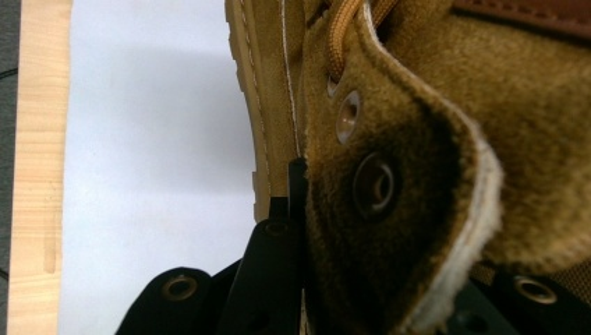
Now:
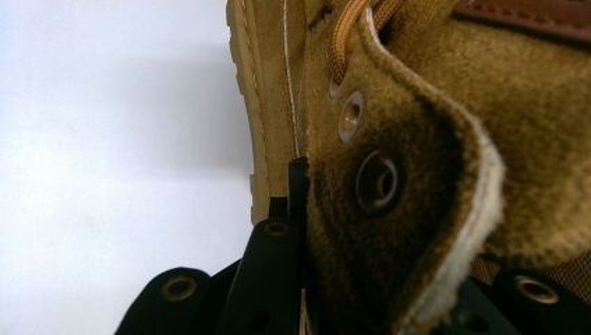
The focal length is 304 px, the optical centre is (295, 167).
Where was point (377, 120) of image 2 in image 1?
on the gripper
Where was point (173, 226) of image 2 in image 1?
[243, 229]
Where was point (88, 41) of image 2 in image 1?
[168, 42]
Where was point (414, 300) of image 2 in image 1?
on the gripper
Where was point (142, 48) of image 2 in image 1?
[218, 50]
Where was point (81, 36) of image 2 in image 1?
[161, 38]
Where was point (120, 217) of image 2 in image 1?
[193, 218]
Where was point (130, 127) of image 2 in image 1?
[204, 128]
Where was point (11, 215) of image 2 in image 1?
[91, 214]
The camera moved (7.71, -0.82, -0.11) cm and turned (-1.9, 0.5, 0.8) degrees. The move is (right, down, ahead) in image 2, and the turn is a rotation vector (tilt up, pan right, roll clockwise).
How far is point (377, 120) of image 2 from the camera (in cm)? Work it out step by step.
Same point in image 1: it moves with the camera, so can't triangulate
Estimated depth ≈ 6.8 cm
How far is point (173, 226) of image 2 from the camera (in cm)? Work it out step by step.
Same point in image 1: (243, 229)
Lens distortion: small
Corrected for the turn = (243, 229) rotated by (1.9, -0.5, -0.8) degrees = (241, 219)
Shift in x = 241 - 173 = 68 px
Pixels from centre = 241 - 295 = -54 px
Depth = (focal length × move right - pixels from centre × move ahead) / shift = (304 × 7.71 - (-54) × (-0.11)) / 68 = (2343.84 - 5.94) / 68 = 2337.9 / 68 = 34.4 cm
